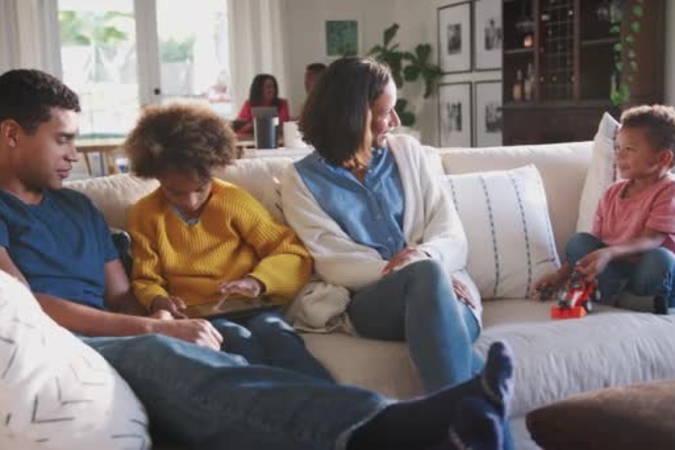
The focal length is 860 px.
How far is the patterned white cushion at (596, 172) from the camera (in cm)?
259.4
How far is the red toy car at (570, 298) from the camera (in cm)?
221.8
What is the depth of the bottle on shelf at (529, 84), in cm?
583.2
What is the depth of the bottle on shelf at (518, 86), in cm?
594.5
